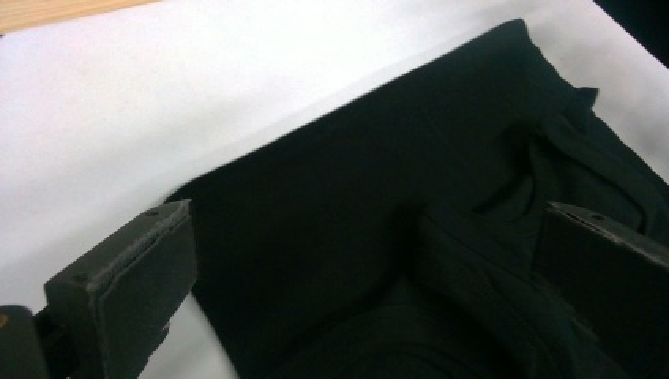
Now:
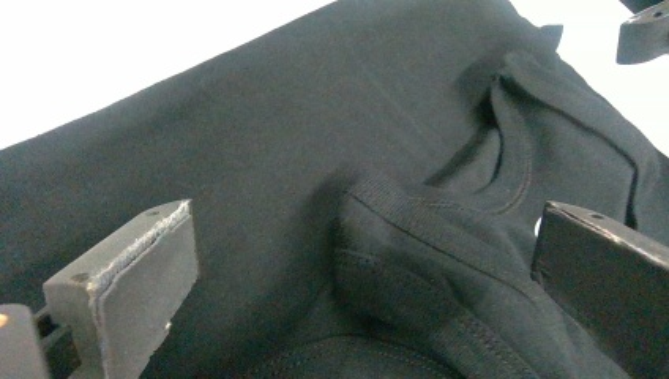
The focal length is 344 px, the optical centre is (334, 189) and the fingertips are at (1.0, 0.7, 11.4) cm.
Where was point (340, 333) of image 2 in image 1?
[411, 303]
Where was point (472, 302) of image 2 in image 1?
[502, 289]
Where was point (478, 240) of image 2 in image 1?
[509, 252]
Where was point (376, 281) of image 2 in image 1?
[440, 270]
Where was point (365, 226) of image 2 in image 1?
[433, 234]
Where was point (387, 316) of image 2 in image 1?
[447, 293]
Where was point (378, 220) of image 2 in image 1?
[441, 232]
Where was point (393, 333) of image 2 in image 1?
[451, 308]
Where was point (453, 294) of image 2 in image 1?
[490, 283]
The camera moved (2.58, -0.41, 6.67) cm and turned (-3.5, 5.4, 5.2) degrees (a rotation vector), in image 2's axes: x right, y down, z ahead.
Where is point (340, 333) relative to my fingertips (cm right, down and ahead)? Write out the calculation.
Same point in image 1: (411, 303)
Lens distortion: small
Without the rotation = (411, 303) rotated by (3.5, -5.4, -5.2) degrees = (385, 273)
Disparity in y = 273 - 333 = -60 px
Pixels from centre = 273 - 189 = 84 px
Depth = (focal length * move down - pixels from centre * move ahead) / disparity = (344 * (-0.41) - 84 * 6.67) / (-60) = (-141.04 - 560.28) / (-60) = -701.32 / (-60) = 11.7 cm
Right of the camera = (x - centre x) * depth / focal length = (340 - 334) * 11.7 / 344 = 0.2 cm
Down from the camera = (y - centre y) * depth / focal length = (333 - 189) * 11.7 / 344 = 4.9 cm
Offset = (right, down, depth) - fingertips = (0.2, 4.9, 11.7) - (1.0, 0.7, 11.4) = (-0.8, 4.2, 0.3) cm
Between the fingers? no
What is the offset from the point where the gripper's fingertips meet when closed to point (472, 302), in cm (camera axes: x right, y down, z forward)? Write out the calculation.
Same point in image 1: (502, 289)
Lens distortion: small
Without the rotation = (502, 289) rotated by (3.5, -5.4, -5.2) degrees = (468, 250)
Disparity in y = 250 - 302 = -52 px
Pixels from centre = 250 - 189 = 61 px
Depth = (focal length * move down - pixels from centre * move ahead) / disparity = (344 * (-0.41) - 61 * 6.67) / (-52) = (-141.04 - 406.87) / (-52) = -547.91 / (-52) = 10.5 cm
Right of the camera = (x - centre x) * depth / focal length = (472 - 334) * 10.5 / 344 = 4.2 cm
Down from the camera = (y - centre y) * depth / focal length = (302 - 189) * 10.5 / 344 = 3.4 cm
Offset = (right, down, depth) - fingertips = (4.2, 3.4, 10.5) - (1.0, 0.7, 11.4) = (3.2, 2.7, -0.9) cm
Between the fingers? no
